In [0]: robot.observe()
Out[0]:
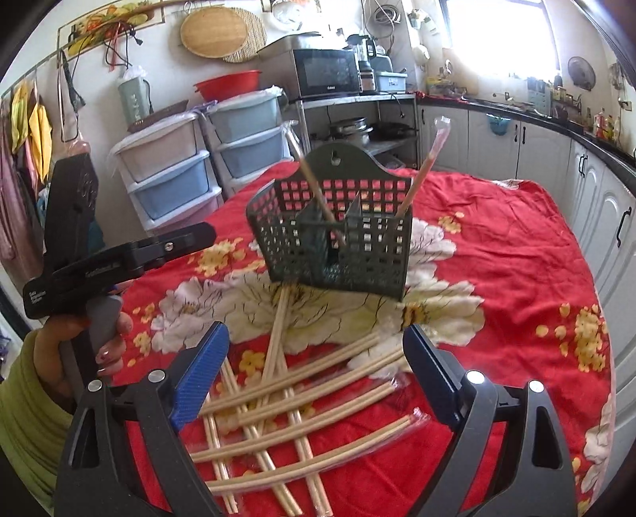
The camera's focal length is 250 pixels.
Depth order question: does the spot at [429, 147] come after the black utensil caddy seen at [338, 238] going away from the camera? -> yes
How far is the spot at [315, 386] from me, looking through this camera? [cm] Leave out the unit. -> 19.7
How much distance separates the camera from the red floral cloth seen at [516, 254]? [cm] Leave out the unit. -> 26.0
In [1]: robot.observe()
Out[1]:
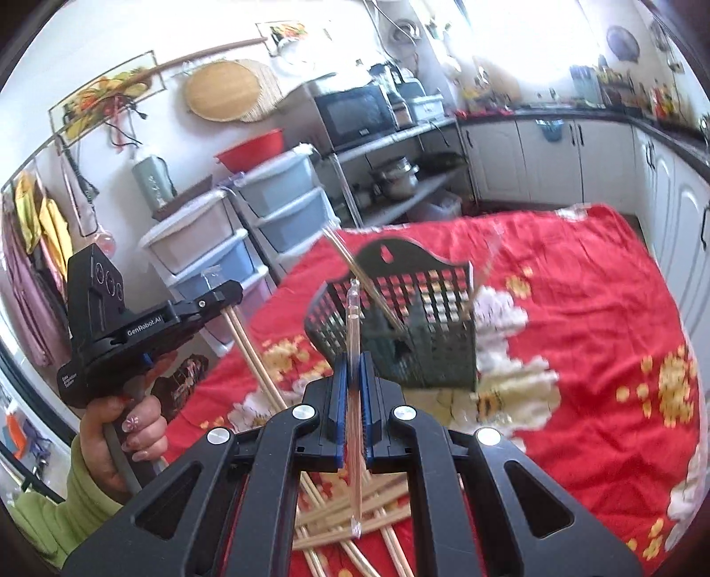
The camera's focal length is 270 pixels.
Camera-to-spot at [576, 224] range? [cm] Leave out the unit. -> 39.3
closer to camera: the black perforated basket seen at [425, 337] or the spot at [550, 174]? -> black perforated basket seen at [425, 337]
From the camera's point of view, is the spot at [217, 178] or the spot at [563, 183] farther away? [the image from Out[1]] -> spot at [563, 183]
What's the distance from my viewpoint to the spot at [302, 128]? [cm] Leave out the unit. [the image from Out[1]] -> 103.6
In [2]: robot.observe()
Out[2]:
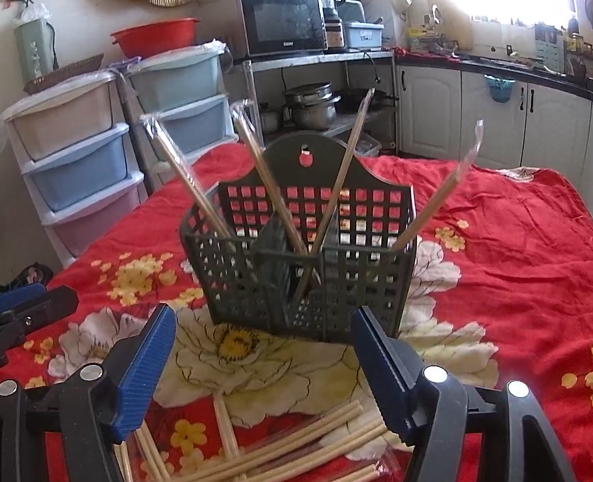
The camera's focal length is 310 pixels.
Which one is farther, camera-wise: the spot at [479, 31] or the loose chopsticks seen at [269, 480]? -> spot at [479, 31]
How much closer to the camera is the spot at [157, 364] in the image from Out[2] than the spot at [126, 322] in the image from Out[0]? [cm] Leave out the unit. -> 5.7
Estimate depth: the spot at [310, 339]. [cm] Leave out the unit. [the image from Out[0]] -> 24.1
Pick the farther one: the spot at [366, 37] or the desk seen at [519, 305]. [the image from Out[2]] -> spot at [366, 37]
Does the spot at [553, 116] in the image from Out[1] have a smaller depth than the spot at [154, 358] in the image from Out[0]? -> no
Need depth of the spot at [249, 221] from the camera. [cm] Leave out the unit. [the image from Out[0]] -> 26.7
